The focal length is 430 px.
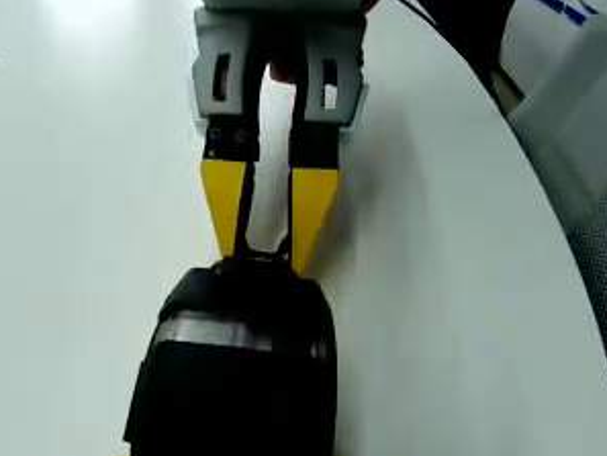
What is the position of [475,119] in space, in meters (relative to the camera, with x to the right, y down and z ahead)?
(0.164, -0.104, 0.379)

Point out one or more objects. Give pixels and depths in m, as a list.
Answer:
- black tape measure (231,373): 0.083 m

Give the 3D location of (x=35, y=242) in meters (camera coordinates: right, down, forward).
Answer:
(-0.148, 0.005, 0.207)

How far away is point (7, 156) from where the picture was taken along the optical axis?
261 millimetres

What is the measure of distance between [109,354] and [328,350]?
4.65 inches

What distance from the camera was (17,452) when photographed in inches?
4.95

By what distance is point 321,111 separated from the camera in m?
0.193

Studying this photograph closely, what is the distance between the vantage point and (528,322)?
0.697 feet

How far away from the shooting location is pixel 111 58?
399 mm

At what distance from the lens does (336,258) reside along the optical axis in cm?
22.7

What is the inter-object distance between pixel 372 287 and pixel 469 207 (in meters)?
0.107

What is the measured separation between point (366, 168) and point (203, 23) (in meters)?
0.145

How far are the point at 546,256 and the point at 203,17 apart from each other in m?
0.250

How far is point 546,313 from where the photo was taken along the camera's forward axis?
0.719 feet

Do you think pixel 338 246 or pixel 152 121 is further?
pixel 152 121

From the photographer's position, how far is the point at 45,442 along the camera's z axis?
5.22 inches

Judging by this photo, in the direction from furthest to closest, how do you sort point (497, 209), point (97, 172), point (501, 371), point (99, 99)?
1. point (99, 99)
2. point (497, 209)
3. point (97, 172)
4. point (501, 371)

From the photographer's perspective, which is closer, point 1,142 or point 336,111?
point 336,111
